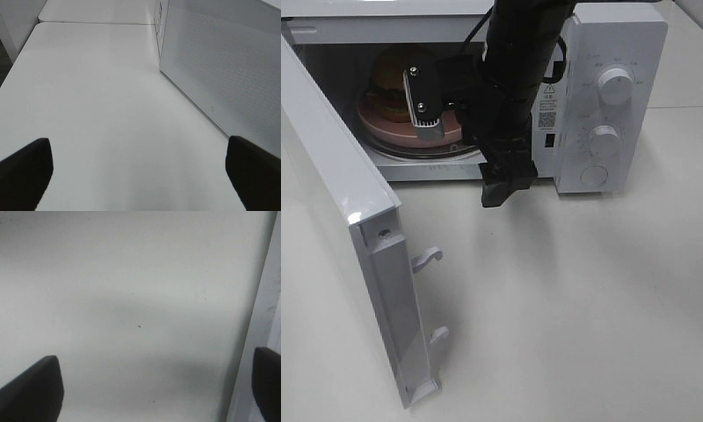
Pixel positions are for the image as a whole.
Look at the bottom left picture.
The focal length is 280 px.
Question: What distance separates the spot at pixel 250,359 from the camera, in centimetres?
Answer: 23.6 centimetres

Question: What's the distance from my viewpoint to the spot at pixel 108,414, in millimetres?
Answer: 256 millimetres

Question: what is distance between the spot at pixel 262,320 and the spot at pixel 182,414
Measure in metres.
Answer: 0.114 metres

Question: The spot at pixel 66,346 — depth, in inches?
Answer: 9.4 inches

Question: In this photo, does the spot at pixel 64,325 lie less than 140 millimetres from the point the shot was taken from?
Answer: no

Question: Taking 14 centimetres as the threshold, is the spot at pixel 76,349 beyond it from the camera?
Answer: yes

